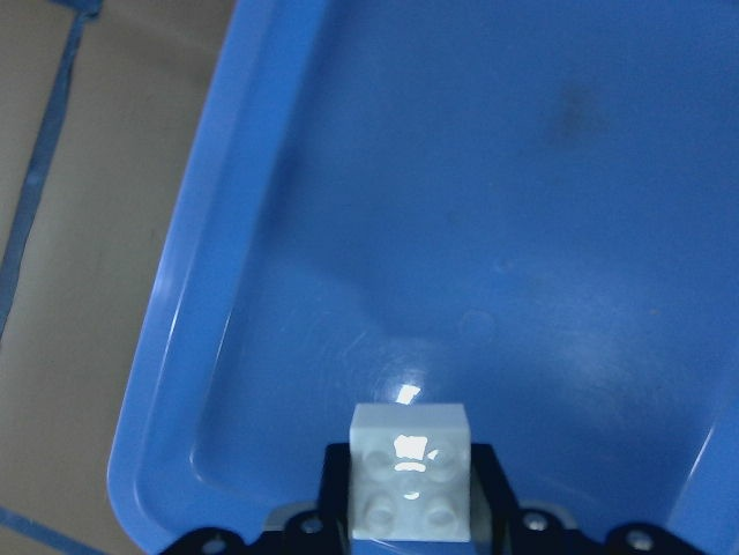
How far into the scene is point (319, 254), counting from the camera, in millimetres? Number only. 230
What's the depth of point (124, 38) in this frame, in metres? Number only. 0.224
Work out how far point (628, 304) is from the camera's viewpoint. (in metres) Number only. 0.221
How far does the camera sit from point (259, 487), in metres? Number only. 0.251
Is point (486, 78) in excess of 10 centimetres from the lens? yes
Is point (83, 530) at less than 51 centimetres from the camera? yes
